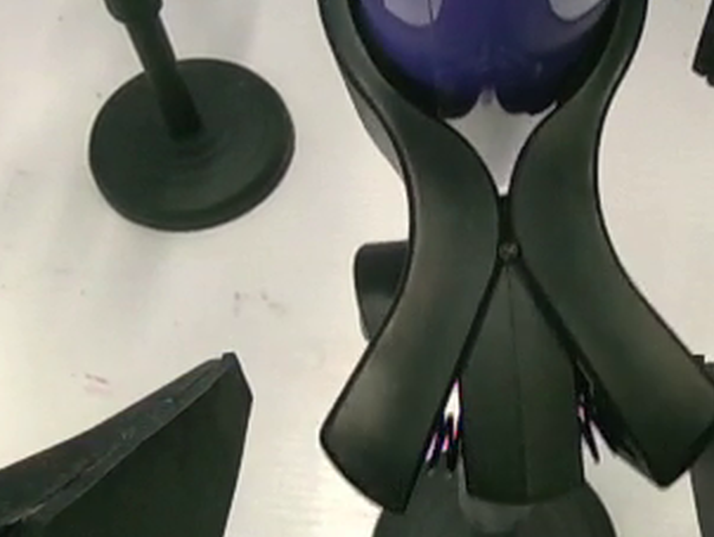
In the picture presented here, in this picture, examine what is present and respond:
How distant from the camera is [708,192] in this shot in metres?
0.488

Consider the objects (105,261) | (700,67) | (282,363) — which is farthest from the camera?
(105,261)

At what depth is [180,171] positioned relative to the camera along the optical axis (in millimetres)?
514

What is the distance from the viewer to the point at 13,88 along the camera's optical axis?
0.572m

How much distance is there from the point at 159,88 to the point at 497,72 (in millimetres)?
395

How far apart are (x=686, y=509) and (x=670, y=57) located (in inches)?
10.76

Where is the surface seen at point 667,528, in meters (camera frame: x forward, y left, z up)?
(0.405, -0.141, -0.119)

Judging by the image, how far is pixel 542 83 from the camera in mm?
126

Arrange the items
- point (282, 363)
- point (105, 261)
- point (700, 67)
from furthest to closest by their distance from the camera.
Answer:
point (105, 261), point (282, 363), point (700, 67)

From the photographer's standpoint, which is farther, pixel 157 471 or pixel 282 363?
pixel 282 363

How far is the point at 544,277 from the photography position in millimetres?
129

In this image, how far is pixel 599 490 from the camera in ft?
1.368

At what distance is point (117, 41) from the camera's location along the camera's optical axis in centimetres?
58.3

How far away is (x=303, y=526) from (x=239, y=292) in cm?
12.7

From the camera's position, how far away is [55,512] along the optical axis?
93 millimetres

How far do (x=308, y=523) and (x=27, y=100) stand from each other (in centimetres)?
30.4

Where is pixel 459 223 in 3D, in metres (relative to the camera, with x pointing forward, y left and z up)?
(0.132, -0.015, 0.006)

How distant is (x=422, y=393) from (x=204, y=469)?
0.033m

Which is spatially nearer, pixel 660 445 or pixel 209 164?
pixel 660 445

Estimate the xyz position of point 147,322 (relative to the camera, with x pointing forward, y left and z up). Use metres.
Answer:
(0.487, 0.103, -0.027)

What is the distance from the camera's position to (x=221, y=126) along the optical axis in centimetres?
52.5

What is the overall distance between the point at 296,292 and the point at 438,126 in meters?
0.357

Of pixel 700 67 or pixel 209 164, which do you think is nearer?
pixel 700 67
